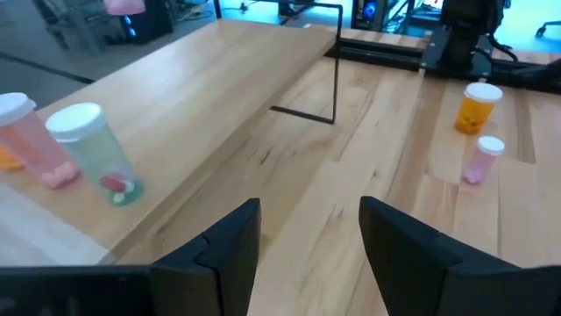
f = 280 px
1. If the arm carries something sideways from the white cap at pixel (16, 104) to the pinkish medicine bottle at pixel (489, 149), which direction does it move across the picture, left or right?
right
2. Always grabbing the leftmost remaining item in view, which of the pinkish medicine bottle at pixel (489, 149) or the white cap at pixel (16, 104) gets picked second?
the pinkish medicine bottle
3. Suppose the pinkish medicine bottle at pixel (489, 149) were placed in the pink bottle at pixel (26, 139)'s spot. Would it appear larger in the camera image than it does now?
yes
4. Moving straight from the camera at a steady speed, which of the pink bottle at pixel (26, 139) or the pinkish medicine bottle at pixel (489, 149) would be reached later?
the pinkish medicine bottle
